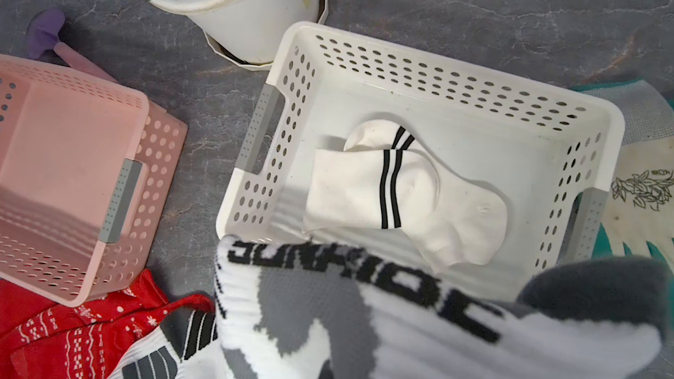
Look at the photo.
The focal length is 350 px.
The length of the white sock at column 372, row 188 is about 0.133 m.
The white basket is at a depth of 0.350 m.
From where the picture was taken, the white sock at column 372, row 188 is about 0.364 m away.
